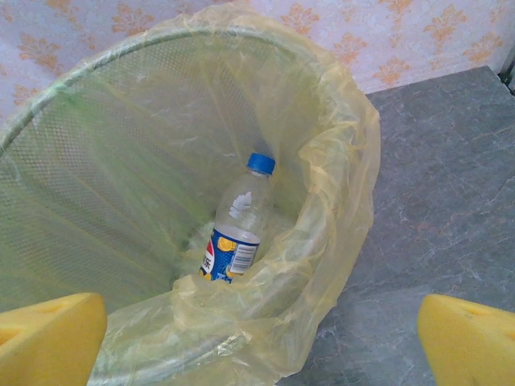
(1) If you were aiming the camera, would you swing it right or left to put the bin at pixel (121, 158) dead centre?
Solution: left
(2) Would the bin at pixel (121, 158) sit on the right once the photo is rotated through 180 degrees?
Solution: yes
